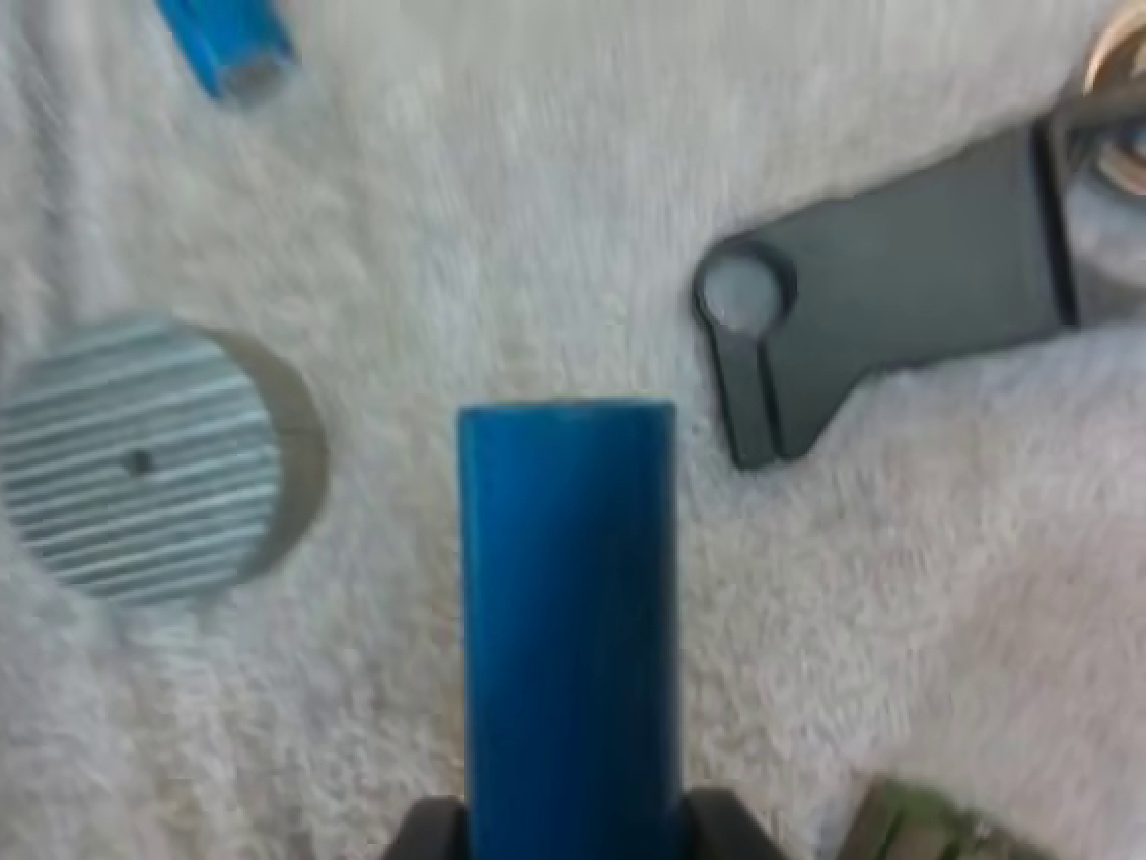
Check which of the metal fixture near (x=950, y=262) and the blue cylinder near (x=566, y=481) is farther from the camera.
The metal fixture is further.
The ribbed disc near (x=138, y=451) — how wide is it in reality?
4.9 cm, roughly.
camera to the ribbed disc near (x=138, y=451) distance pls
Somewhere near 20.9 cm.
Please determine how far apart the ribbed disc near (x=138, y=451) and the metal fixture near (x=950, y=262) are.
My estimate is 13.9 cm.
